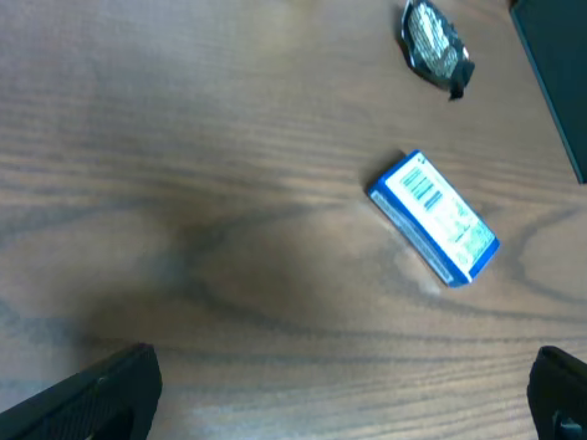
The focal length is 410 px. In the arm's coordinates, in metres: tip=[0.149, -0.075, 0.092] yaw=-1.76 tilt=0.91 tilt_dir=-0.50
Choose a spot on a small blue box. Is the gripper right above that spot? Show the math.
Small blue box: at (411, 193)
Spot straight below the gripper: (253, 378)
Gap right in the picture ≈ 0.073 m
Gap up in the picture ≈ 0.097 m
Picture right, in the arm's axes = (cos(yaw), sin(yaw)) = (cos(-1.76), sin(-1.76)) = (-0.188, -0.982)
Picture up, in the arm's axes = (-sin(yaw), cos(yaw)) = (0.982, -0.188)
Move = gap right * picture right + gap up * picture up = 0.073 * (-0.188, -0.982) + 0.097 * (0.982, -0.188) = (0.082, -0.090) m
New position = tip + move = (0.149, -0.075) + (0.082, -0.090) = (0.231, -0.165) m
Distance to move = sqrt(0.082^2 + (-0.090)^2) = 0.122 m
Lined up (within 0.02 m)? 0.122 >= 0.02, so no
